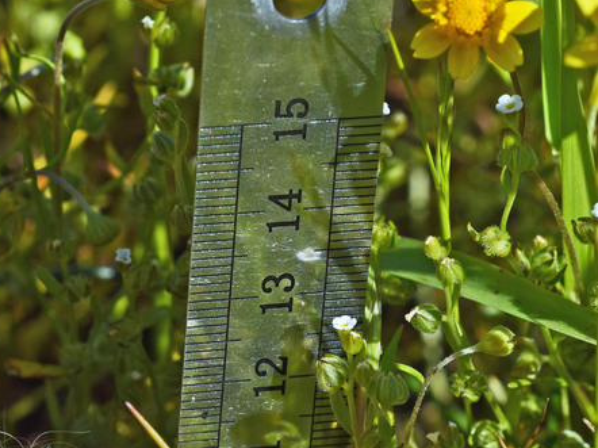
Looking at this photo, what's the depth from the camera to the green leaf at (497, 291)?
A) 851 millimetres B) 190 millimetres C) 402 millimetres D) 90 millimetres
B

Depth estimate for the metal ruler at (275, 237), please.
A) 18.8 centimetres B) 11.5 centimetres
A

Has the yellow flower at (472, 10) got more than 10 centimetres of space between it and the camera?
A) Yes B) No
A

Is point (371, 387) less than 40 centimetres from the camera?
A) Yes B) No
A

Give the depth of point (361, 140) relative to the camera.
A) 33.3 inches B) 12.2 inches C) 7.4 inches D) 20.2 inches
C

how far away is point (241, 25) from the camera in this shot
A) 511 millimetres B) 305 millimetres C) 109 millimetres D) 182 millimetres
D

